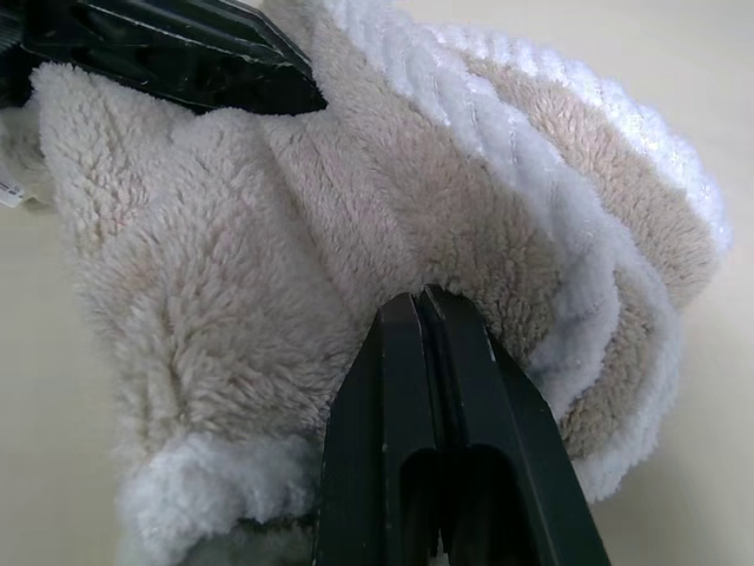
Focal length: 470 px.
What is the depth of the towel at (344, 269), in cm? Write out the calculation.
True span ~ 11.8 cm
Opposite edges: (90, 325), (716, 188)
Span in pixels = sqrt((716 - 90)**2 + (325 - 188)**2) = 641 px
Depth = focal length * true span / span in pixels = 470 * 11.8 / 641 = 8.7 cm
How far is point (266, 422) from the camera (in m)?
0.066
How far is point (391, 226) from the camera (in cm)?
9.3
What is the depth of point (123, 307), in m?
0.071
